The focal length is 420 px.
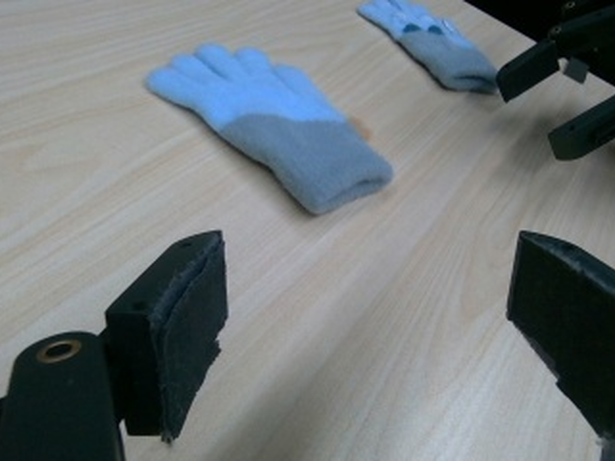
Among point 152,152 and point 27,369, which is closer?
point 27,369

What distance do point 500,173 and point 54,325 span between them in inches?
9.43

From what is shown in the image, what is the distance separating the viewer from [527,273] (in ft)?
0.29

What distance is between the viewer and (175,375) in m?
0.07

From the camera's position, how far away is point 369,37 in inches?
12.65

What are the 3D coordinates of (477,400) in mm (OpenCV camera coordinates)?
(65, 65, 155)

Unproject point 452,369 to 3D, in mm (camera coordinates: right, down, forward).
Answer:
(57, 55, 161)

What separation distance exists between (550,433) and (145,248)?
0.17 meters

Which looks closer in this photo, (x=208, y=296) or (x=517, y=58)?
(x=208, y=296)

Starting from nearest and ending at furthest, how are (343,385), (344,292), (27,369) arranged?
(27,369)
(343,385)
(344,292)

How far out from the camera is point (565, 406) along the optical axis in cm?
16.1

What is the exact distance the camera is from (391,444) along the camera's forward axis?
0.14 metres

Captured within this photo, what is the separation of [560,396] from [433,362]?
0.06 m

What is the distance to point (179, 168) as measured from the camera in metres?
0.20

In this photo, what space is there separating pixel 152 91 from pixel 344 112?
108mm

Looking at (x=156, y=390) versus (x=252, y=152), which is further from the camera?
(x=252, y=152)

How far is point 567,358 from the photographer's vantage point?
78 mm

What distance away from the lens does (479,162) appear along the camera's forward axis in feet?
0.83

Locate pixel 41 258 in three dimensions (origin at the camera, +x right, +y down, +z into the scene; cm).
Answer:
(-9.5, 1.0, 15.5)

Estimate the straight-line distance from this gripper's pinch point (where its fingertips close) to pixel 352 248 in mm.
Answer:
76

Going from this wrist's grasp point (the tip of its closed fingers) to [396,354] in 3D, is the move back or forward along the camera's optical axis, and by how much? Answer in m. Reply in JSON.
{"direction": "forward", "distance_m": 0.048}

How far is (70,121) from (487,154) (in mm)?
233

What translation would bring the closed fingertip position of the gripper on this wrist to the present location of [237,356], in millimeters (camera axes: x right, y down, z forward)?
(-41, 36, 35)

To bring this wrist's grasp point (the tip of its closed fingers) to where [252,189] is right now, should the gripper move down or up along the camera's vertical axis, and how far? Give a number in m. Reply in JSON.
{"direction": "up", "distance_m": 0.027}

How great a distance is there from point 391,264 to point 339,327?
0.04 meters

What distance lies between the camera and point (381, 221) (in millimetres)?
203

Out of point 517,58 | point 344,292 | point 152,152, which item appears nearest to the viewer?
point 344,292
